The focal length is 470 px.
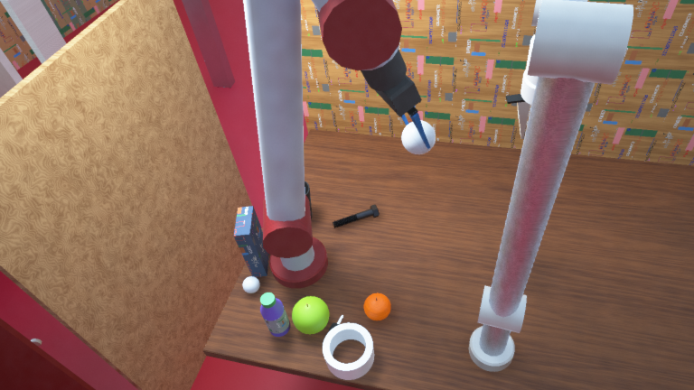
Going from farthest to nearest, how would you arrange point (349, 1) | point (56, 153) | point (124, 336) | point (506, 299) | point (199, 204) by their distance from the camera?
point (199, 204) > point (124, 336) > point (56, 153) > point (506, 299) > point (349, 1)

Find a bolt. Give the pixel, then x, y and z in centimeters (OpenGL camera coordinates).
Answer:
(357, 217), at (2.8, -5.9, -124.4)

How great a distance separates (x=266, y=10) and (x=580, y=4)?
42.6cm

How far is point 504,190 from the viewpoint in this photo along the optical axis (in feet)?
4.20

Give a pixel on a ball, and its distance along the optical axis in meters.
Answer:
[250, 284], 1.119 meters

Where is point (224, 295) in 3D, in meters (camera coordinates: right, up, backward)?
(-0.474, -0.391, -1.848)

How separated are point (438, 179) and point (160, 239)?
83.9 cm

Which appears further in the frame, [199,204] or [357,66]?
[199,204]

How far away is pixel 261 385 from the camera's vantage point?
1.67 m

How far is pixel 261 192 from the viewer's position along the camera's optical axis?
2.33m

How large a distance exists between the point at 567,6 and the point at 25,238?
3.511ft

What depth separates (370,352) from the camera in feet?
3.14

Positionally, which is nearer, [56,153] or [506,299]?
[506,299]

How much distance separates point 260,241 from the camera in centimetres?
114.5

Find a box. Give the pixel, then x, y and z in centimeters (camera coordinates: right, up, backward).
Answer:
(251, 241), at (-21.4, -10.5, -107.2)

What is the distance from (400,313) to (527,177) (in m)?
0.60

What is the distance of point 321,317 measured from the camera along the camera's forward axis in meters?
1.01

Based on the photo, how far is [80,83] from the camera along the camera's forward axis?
1.09 meters

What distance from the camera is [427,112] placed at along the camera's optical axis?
137.8cm

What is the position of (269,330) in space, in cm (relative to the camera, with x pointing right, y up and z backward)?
(-17.2, -30.4, -105.7)
